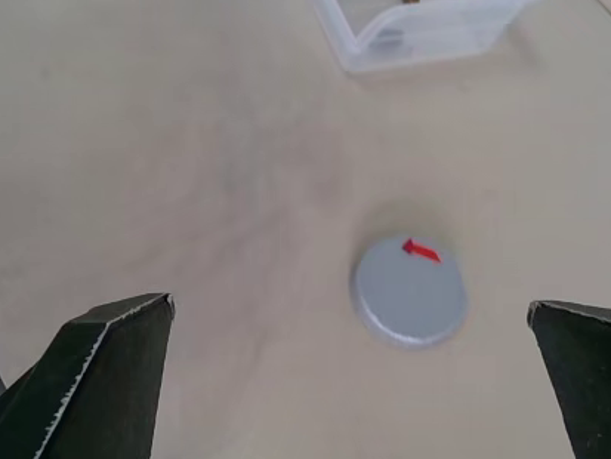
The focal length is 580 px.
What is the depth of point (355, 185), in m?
0.312
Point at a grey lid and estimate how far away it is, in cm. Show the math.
Pixel: (407, 286)
Edges: (391, 237), (424, 346)
Span in pixels = sqrt((424 - 391)^2 + (346 - 237)^2) = 114 px
Real span ≈ 5.5 cm
Depth = focal length * real span / span in pixels = 580 * 5.5 / 114 = 28.0 cm
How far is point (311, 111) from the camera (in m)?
0.326
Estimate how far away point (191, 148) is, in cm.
29.6
